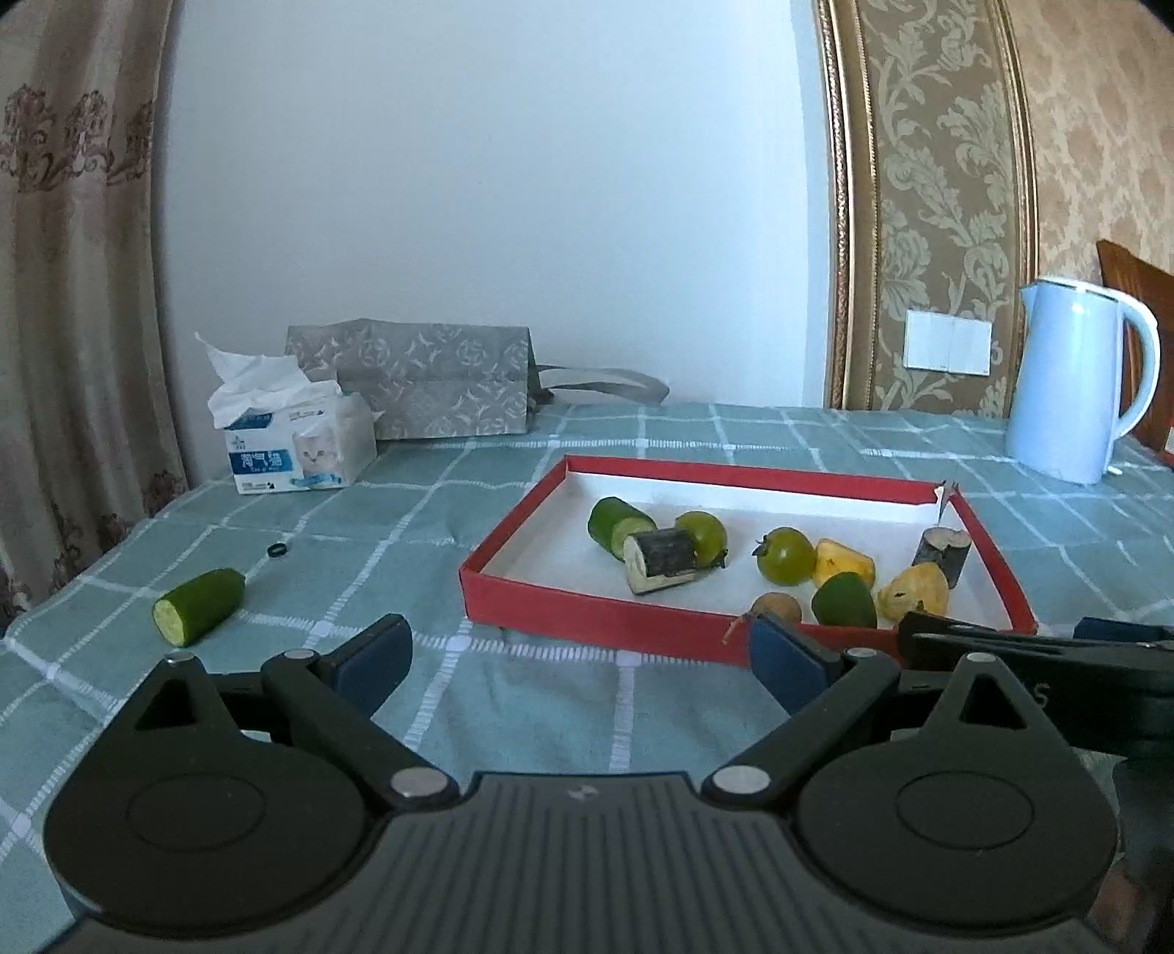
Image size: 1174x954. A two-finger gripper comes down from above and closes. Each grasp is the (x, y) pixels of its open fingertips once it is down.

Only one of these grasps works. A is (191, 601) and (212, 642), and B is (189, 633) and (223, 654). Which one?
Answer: A

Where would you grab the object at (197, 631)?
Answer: [[157, 642], [252, 578]]

